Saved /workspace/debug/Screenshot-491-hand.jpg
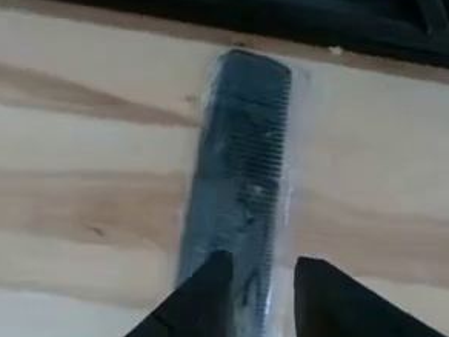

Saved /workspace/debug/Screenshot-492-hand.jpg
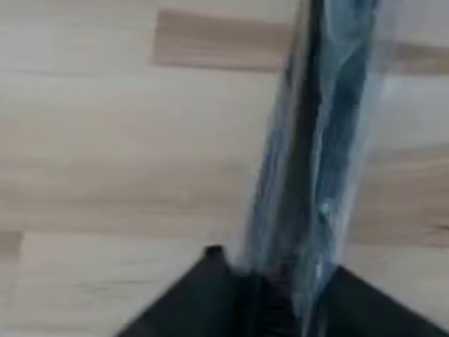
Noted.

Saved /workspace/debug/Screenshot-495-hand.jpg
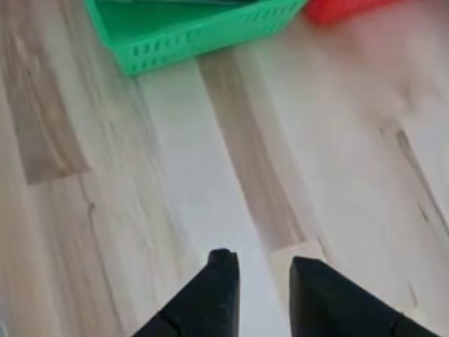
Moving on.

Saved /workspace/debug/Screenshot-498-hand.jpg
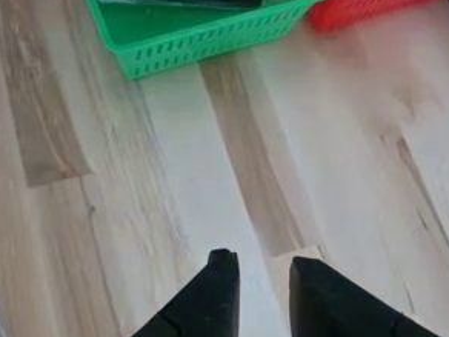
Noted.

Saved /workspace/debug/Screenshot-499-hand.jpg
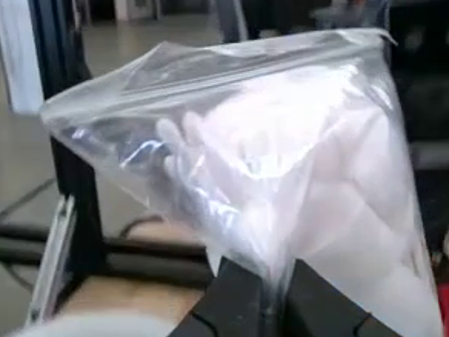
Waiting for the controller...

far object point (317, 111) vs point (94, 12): point (94, 12)
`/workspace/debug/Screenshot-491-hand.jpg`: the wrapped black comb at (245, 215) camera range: 16.8 cm
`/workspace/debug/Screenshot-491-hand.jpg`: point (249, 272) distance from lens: 15.9 cm
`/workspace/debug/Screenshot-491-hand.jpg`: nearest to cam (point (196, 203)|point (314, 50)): point (196, 203)
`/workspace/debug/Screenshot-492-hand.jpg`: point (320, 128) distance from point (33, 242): 6.0 cm
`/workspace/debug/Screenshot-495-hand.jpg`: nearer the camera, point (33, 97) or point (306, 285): point (306, 285)
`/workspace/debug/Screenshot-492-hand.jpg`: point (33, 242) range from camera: 9.8 cm
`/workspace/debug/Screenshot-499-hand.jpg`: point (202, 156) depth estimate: 12.8 cm
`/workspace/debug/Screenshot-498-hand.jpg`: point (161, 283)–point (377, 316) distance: 24.4 cm
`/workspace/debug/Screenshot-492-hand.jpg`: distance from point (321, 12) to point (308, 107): 1.9 cm
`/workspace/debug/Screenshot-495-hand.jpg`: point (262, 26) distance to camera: 35.4 cm
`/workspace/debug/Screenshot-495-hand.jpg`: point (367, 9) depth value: 39.6 cm
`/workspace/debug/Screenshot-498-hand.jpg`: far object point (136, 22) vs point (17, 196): point (136, 22)
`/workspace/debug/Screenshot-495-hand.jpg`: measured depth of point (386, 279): 32.8 cm
